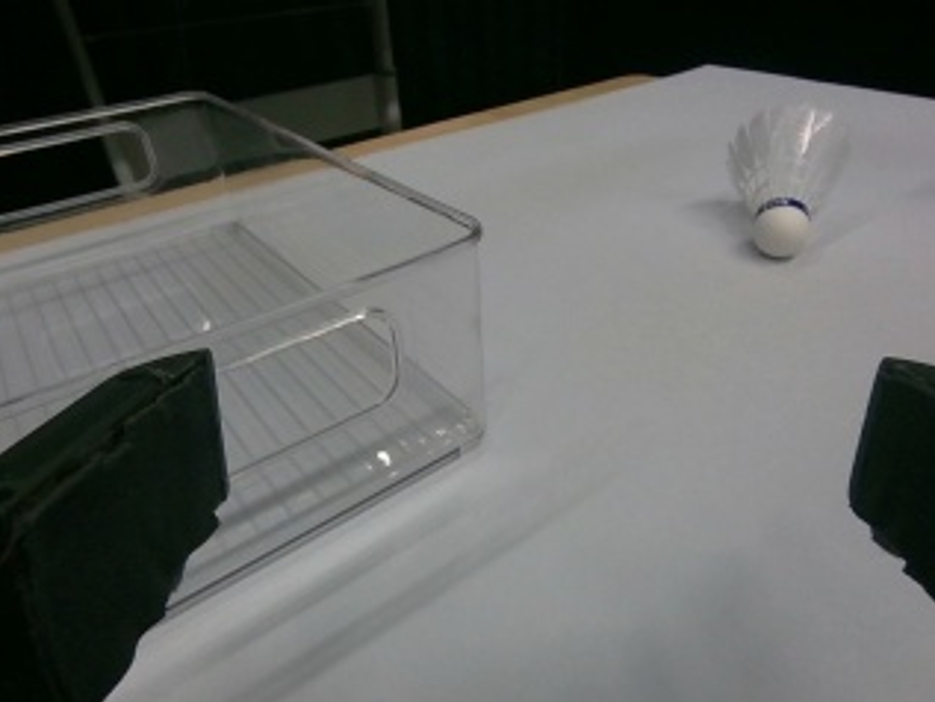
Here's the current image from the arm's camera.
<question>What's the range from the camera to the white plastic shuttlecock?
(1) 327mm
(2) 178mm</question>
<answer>(1)</answer>
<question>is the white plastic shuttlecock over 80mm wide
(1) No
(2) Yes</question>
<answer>(1)</answer>
